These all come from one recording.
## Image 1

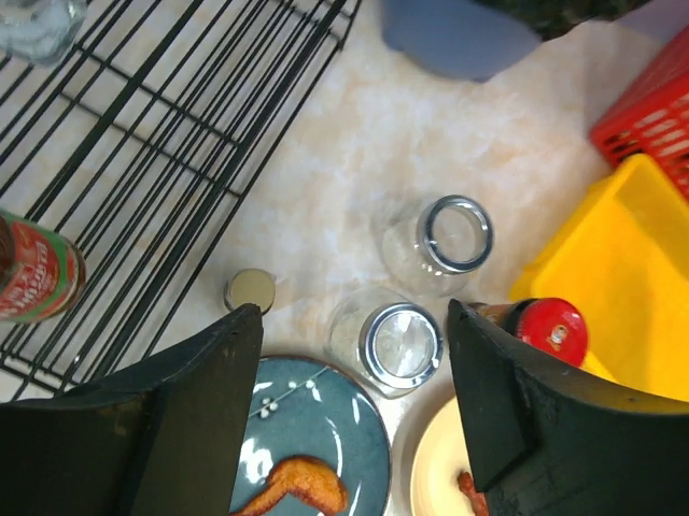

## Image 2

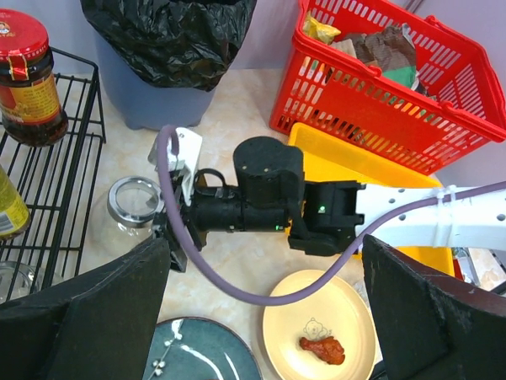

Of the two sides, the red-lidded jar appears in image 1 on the right.
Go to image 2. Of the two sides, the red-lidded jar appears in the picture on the left.
